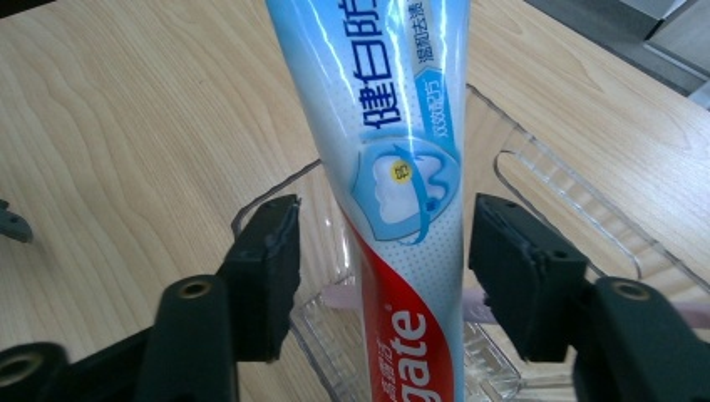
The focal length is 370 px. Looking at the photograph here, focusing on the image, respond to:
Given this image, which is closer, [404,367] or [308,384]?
[404,367]

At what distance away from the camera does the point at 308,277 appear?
0.175 m

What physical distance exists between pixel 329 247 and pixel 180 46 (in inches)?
9.91

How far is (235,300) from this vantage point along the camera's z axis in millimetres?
71

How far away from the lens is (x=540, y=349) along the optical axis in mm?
73

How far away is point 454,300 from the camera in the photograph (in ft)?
0.300

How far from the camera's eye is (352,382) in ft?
0.594

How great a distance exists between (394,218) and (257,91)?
0.224m

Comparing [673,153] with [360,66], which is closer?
[360,66]

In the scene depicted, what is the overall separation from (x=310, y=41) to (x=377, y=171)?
0.115ft

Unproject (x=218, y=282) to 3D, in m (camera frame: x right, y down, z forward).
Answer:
(-0.026, 0.015, 0.068)

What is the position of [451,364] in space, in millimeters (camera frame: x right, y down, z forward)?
(30, 50, 112)

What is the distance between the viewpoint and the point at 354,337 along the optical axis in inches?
7.53

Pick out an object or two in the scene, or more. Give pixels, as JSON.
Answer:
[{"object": "clear plastic container", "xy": [518, 168]}]

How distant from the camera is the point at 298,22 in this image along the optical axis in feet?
0.283

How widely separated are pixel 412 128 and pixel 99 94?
29.0 cm

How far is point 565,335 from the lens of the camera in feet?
0.237

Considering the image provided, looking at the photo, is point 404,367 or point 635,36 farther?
point 635,36
